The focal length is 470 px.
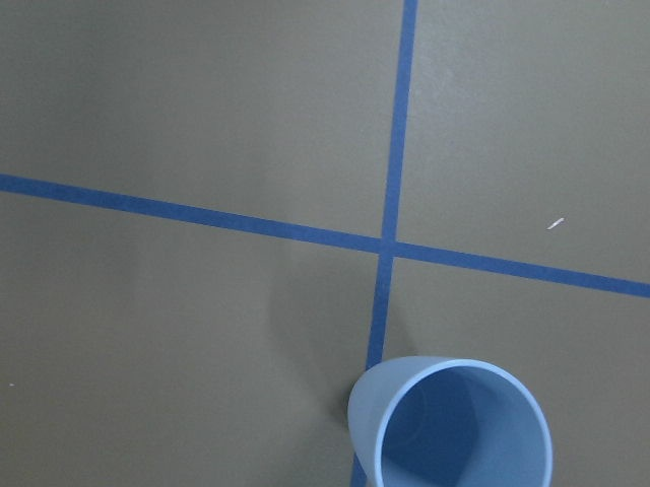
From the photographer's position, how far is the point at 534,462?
0.207 metres

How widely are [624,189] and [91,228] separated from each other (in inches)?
14.33

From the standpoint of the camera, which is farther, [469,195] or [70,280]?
[469,195]

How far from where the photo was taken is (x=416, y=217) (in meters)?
0.316

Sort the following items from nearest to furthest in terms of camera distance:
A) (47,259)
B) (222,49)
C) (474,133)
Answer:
(47,259) < (222,49) < (474,133)

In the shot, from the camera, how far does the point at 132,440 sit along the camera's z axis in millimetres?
272

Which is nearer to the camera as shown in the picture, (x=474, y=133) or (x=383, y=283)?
(x=383, y=283)

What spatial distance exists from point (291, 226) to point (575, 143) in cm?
21.6

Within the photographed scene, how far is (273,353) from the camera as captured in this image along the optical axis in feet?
0.953

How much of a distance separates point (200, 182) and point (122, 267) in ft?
0.229

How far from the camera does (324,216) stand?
1.005 ft

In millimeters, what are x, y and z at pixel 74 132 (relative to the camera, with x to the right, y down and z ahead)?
(-153, -70, 288)

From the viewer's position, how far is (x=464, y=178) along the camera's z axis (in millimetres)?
325

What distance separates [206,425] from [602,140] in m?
0.337

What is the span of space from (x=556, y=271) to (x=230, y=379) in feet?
0.756

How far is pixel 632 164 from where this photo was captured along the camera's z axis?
13.67 inches

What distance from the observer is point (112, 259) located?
0.927ft

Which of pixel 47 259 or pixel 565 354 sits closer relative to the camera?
pixel 47 259

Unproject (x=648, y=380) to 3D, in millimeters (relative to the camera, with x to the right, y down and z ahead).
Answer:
(225, 94, 327)

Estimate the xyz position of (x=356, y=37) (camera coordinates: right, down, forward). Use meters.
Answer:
(0.022, -0.144, 0.325)

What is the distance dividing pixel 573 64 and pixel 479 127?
9.4 cm

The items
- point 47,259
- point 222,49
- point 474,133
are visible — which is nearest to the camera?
point 47,259

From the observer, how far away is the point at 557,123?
1.121ft
